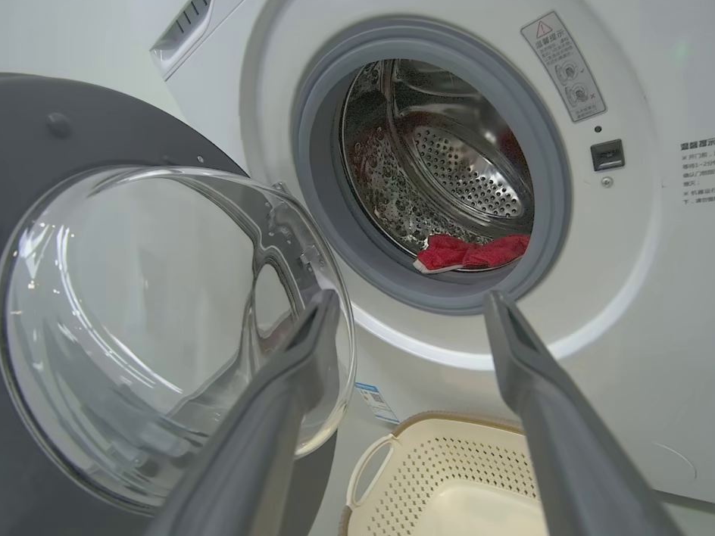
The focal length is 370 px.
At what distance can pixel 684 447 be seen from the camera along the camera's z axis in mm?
340

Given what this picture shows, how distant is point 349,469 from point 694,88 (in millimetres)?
728

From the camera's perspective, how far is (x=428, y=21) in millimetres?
293

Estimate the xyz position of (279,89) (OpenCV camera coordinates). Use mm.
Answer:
(-83, -194, 426)

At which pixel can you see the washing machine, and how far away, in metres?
[670, 312], 0.277 metres

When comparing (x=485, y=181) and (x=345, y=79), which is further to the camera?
(x=485, y=181)

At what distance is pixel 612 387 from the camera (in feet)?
1.151

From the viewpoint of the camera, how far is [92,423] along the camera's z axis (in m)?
0.218

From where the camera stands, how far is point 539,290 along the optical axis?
36.1 centimetres

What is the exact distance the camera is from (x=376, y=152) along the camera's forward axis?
738 millimetres

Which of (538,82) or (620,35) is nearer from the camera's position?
(620,35)

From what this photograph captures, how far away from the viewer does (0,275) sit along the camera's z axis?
208 millimetres

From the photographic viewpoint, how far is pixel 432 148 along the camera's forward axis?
2.484 ft

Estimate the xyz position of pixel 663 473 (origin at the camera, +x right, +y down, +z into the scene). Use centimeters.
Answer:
(35.9, 24.2, 37.6)

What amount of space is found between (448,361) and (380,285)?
5.52 inches

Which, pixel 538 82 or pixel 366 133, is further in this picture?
pixel 366 133

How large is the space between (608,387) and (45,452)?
1.486ft

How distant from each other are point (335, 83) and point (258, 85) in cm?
10.8
